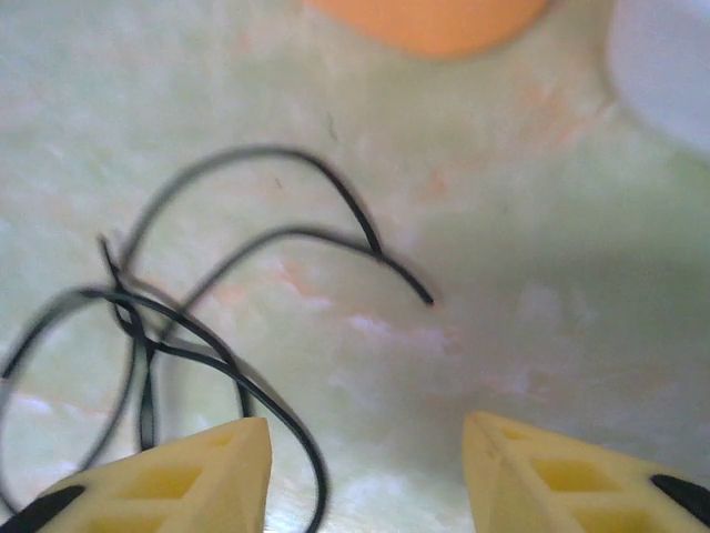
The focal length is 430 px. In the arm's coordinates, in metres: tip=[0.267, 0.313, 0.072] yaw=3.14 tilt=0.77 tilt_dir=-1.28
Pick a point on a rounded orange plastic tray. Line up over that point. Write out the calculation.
Rounded orange plastic tray: pixel (426, 22)
Where the gripper would land: (411, 422)
Error right in the picture ≈ 0.020 m
Error up in the picture ≈ 0.129 m
Picture right, in the arm's axes = (cos(yaw), sin(yaw)) = (cos(3.14), sin(3.14)) = (-1.000, 0.002)
Picture up, in the arm's axes = (-sin(yaw), cos(yaw)) = (-0.002, -1.000)
Move = error right * picture right + error up * picture up = 0.020 * (-1.000, 0.002) + 0.129 * (-0.002, -1.000) = (-0.020, -0.129) m
Target = tip + move = (0.267, 0.313) + (-0.020, -0.129) = (0.247, 0.184) m
Length of the move = sqrt((-0.020)^2 + (-0.129)^2) = 0.131 m
Already lined up (within 0.02 m)? 0.131 >= 0.02, so no
